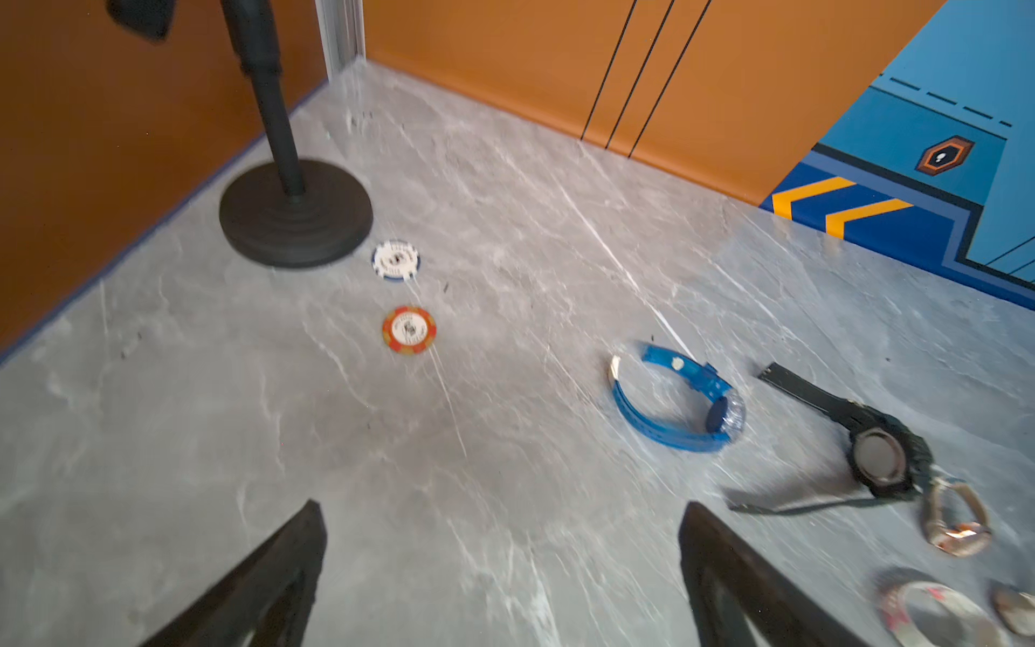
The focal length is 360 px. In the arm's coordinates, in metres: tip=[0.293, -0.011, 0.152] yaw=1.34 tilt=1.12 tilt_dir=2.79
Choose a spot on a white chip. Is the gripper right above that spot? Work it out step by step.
White chip: at (395, 259)
Where the gripper would land: (448, 565)
Error right in the picture: about -0.064 m
Error up in the picture: about 0.205 m
Picture right, in the arm's axes = (cos(yaw), sin(yaw)) = (cos(1.34), sin(1.34)) = (0.229, 0.973)
Picture up, in the arm's axes = (-sin(yaw), cos(yaw)) = (-0.973, 0.229)
Move = error right * picture right + error up * picture up = -0.064 * (0.229, 0.973) + 0.205 * (-0.973, 0.229) = (-0.214, -0.015) m
New position = tip + move = (0.293, -0.011) + (-0.214, -0.015) = (0.079, -0.026) m
Distance to move = sqrt((-0.214)^2 + (-0.015)^2) = 0.215 m
Lined up (within 0.02 m)? 0.215 >= 0.02, so no
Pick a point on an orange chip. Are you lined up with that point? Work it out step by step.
Orange chip: at (409, 330)
Where the gripper would land: (448, 565)
Error right in the picture: about -0.042 m
Error up in the picture: about 0.141 m
Picture right, in the arm's axes = (cos(yaw), sin(yaw)) = (cos(1.34), sin(1.34)) = (0.229, 0.973)
Picture up, in the arm's axes = (-sin(yaw), cos(yaw)) = (-0.973, 0.229)
Move = error right * picture right + error up * picture up = -0.042 * (0.229, 0.973) + 0.141 * (-0.973, 0.229) = (-0.147, -0.009) m
New position = tip + move = (0.293, -0.011) + (-0.147, -0.009) = (0.146, -0.020) m
Distance to move = sqrt((-0.147)^2 + (-0.009)^2) = 0.147 m
Lined up (within 0.02 m)? 0.147 >= 0.02, so no
